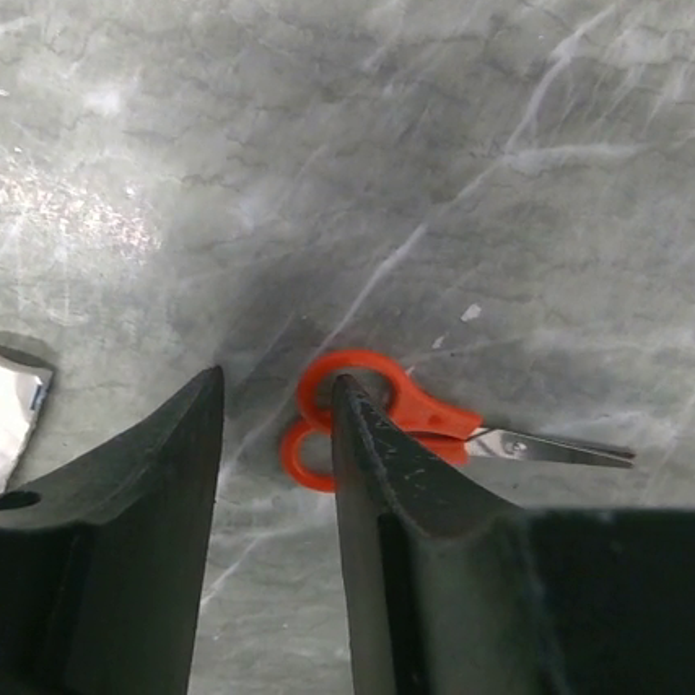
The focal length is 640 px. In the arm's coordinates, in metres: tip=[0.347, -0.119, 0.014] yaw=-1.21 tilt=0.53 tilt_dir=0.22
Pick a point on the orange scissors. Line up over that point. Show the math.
Orange scissors: pixel (446, 430)
Going straight down, the gripper lands at: (276, 377)
Gap right in the picture ≈ 0.042 m
Gap up in the picture ≈ -0.014 m
Picture right, in the arm's axes = (cos(yaw), sin(yaw)) = (cos(-1.21), sin(-1.21)) = (0.353, -0.936)
Picture up, in the arm's axes = (-sin(yaw), cos(yaw)) = (0.936, 0.353)
Move = gap right × picture right + gap up × picture up = 0.042 × (0.353, -0.936) + (-0.014) × (0.936, 0.353) = (0.002, -0.044) m
Goal = tip + move = (0.347, -0.119) + (0.002, -0.044) = (0.349, -0.163) m
Length of the move = √(0.002² + (-0.044)²) = 0.044 m
Lined up before moving (within 0.02 m)? 0.044 ≥ 0.02, so no
